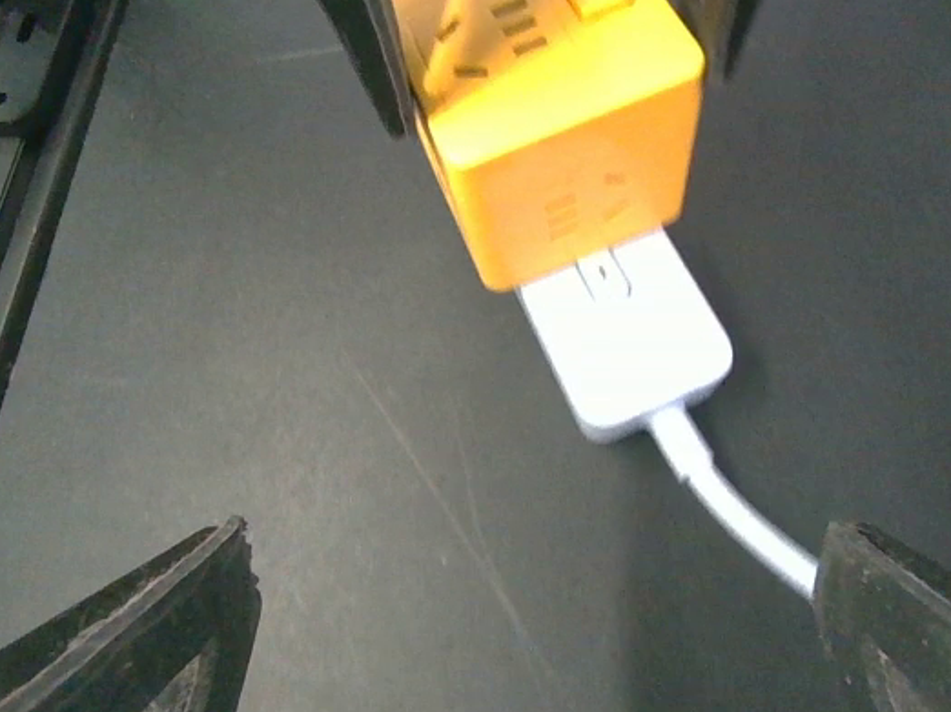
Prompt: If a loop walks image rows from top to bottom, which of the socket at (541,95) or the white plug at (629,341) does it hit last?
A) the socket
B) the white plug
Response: B)

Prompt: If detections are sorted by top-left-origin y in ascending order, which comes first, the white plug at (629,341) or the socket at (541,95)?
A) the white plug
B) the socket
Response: B)

